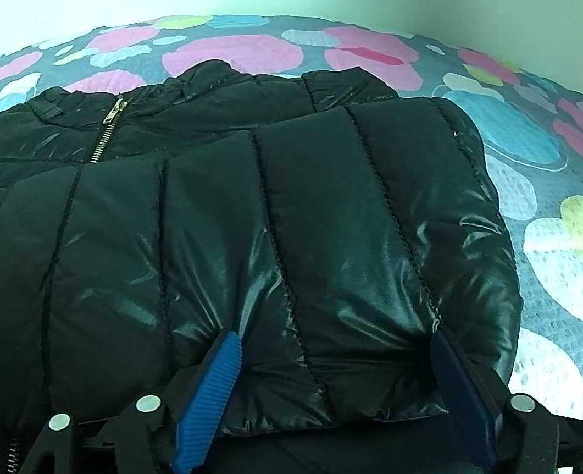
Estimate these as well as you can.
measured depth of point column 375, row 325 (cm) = 10.8
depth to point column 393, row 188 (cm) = 13.7
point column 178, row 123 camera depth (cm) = 19.1
